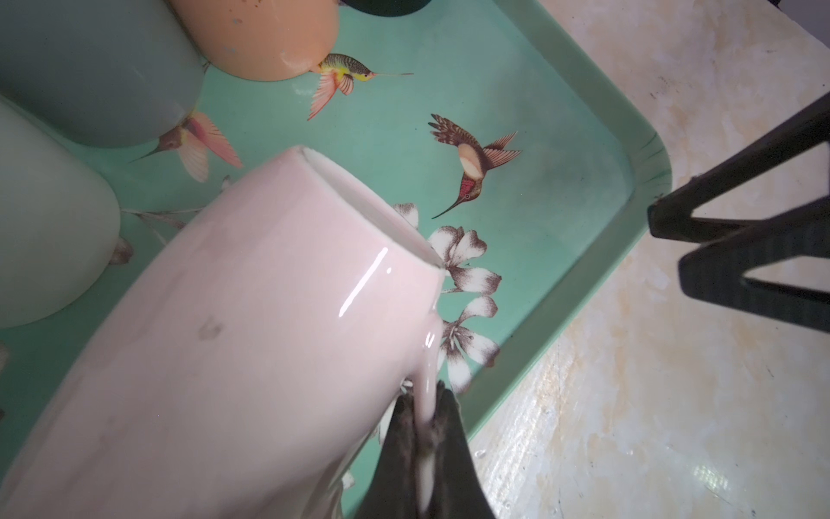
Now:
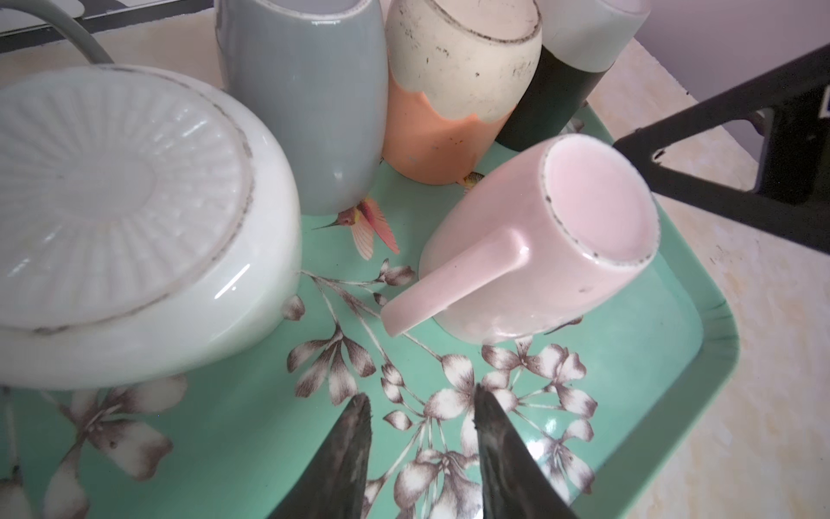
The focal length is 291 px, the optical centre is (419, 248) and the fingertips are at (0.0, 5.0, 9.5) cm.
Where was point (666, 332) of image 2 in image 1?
[588, 186]
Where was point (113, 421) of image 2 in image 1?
out of view
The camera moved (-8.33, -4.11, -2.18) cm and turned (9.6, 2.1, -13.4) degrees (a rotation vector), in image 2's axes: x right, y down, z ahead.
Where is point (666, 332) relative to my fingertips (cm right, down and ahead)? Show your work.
In image 1: (588, 186)
Lens distortion: small
Corrected for the turn = (588, 186) rotated by (-9.6, -2.1, 13.4) degrees = (576, 274)
Disparity in x = 576 - 666 = -90 px
Pixels from centre = 576 - 419 = 157 px
Depth = (focal length * move right - pixels from centre * move ahead) / disparity = (291 * (-8.33) - 157 * (-2.18)) / (-90) = (-2424.03 - (-342.26)) / (-90) = -2081.77 / (-90) = 23.1 cm
Right of the camera ~ 19.6 cm
Down from the camera ~ 6.2 cm
From the fingertips = (right, down, depth) - fingertips = (19.6, 6.2, 23.1) - (0.0, 5.0, 9.5) = (19.6, 1.2, 13.6) cm
Between the fingers? no
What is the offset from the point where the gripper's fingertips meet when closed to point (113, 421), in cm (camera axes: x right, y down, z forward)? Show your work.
In image 1: out of view, so can't triangulate
Depth ~ 12.6 cm
Right of the camera ~ -13.3 cm
Down from the camera ~ 7.0 cm
From the fingertips = (right, down, depth) - fingertips = (-13.3, 7.0, 12.6) - (0.0, 5.0, 9.5) = (-13.3, 2.0, 3.1) cm
Between the fingers? no
